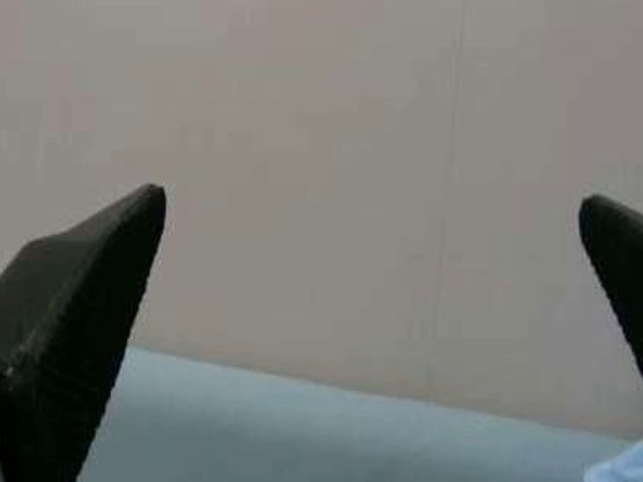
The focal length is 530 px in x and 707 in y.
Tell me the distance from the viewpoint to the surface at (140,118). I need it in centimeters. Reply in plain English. The camera sees the surface at (140,118) at a depth of 80.4 centimeters.
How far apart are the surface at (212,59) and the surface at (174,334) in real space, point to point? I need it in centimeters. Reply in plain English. The surface at (174,334) lies at a distance from the surface at (212,59) of about 32.2 centimeters.
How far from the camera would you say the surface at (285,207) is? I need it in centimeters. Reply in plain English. The distance between the camera and the surface at (285,207) comes out to 79.9 centimeters.
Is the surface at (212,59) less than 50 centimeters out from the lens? No.
